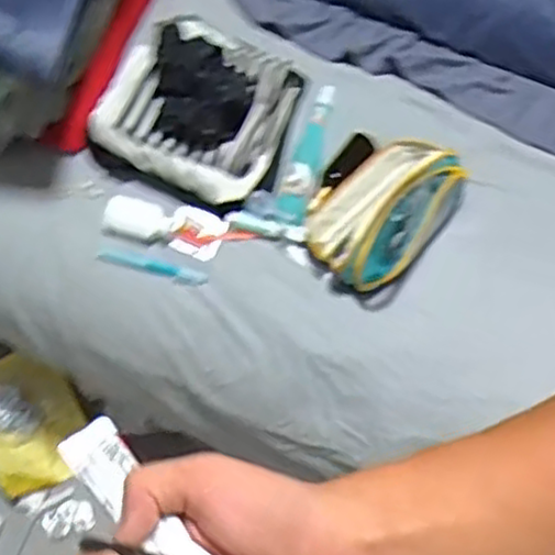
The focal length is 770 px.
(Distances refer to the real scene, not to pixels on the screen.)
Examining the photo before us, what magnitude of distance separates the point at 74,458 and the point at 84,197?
740 millimetres

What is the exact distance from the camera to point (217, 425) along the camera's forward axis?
108.8 centimetres

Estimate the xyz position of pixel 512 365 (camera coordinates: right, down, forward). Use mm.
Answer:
(311, 116, 1027)

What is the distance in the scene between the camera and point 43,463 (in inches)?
54.51

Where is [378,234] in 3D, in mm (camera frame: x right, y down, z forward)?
(126, -53, 958)

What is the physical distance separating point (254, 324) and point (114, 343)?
197 millimetres

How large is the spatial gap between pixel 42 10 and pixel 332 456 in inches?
26.45

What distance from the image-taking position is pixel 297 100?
116.4cm

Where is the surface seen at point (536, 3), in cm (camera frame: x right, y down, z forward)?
(37.6, -39.7, 112.5)

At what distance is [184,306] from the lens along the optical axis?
39.86 inches

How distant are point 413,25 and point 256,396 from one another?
0.621m

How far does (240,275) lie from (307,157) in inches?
7.43

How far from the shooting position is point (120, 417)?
1.293 metres

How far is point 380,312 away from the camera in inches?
39.86

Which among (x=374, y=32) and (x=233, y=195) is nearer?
(x=233, y=195)

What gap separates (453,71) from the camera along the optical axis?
1164 millimetres

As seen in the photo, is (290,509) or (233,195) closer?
(290,509)

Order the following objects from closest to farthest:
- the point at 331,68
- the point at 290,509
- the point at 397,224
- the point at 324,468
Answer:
the point at 290,509 < the point at 397,224 < the point at 324,468 < the point at 331,68

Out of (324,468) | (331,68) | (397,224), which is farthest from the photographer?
(331,68)

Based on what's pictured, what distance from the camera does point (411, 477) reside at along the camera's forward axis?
35.9 centimetres

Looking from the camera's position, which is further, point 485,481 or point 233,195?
point 233,195

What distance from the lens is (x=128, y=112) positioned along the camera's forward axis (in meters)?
1.027

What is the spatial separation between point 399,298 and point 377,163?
20.1 centimetres
